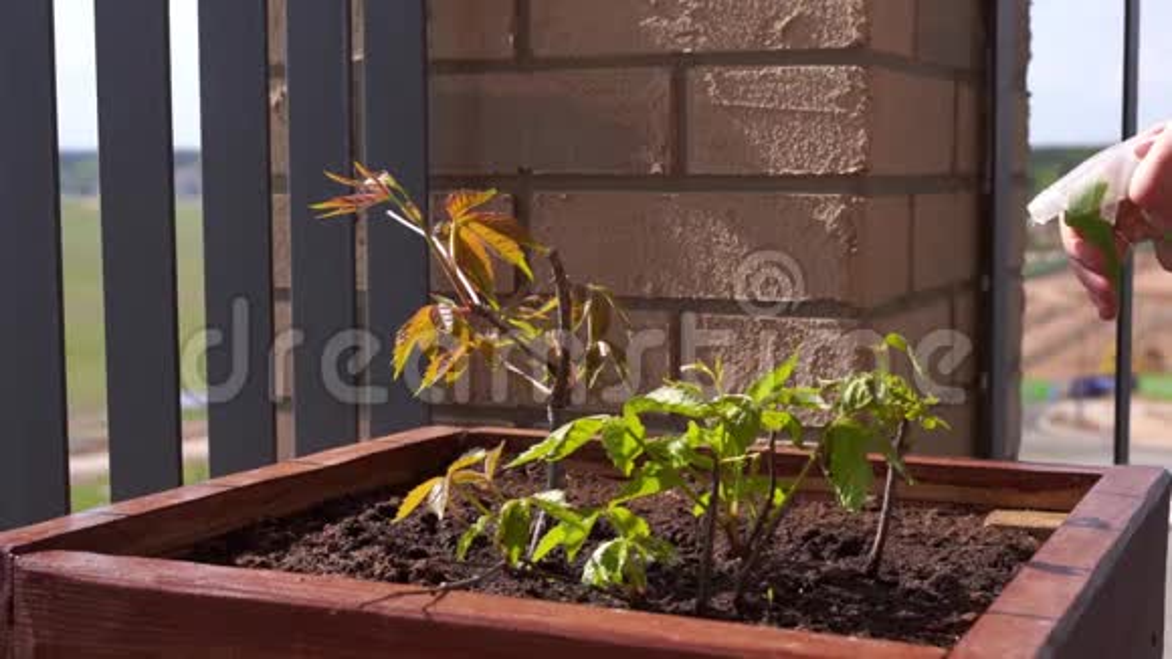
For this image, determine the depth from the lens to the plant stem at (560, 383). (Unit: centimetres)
137 cm

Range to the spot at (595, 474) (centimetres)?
159 cm

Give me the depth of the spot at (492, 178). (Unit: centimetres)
200 cm

